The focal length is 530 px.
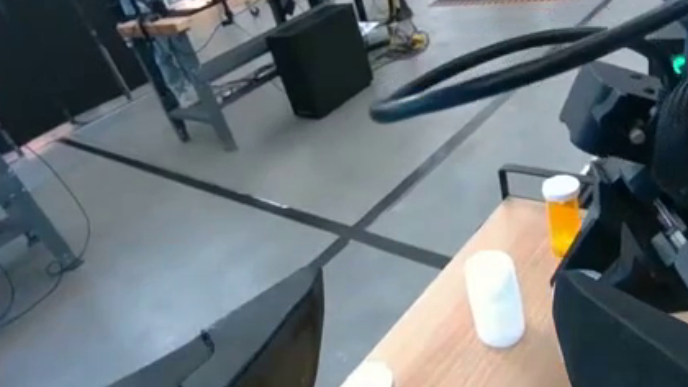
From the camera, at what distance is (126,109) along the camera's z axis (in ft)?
16.41

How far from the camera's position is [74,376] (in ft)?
6.80

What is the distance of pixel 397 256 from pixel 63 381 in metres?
1.33

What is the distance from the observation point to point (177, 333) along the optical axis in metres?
2.09

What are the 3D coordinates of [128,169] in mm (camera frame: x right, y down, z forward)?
(-1430, -158, 3724)

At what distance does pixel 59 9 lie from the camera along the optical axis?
4.56 metres

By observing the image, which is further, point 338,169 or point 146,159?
point 146,159

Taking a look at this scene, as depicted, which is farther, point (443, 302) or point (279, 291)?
point (443, 302)

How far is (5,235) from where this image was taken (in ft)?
9.11

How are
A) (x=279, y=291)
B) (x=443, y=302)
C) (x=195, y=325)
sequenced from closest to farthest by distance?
1. (x=279, y=291)
2. (x=443, y=302)
3. (x=195, y=325)

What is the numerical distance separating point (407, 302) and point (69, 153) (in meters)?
3.53

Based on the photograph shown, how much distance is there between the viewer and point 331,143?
3142 mm

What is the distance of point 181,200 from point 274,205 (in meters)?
0.66

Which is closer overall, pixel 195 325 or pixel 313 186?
pixel 195 325

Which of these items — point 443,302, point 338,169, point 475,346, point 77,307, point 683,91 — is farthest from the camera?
point 338,169

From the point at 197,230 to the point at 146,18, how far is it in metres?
1.58

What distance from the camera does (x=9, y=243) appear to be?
308.2 cm

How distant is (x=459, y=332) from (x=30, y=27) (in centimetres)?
498.3

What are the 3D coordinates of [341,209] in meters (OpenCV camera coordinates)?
(-0.005, 0.073, 2.494)

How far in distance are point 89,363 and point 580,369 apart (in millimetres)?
2337

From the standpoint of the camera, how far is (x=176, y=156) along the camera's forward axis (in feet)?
12.08

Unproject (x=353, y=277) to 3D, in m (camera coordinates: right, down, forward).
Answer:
(0.039, 0.325, 2.048)

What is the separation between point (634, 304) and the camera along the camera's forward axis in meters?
0.08
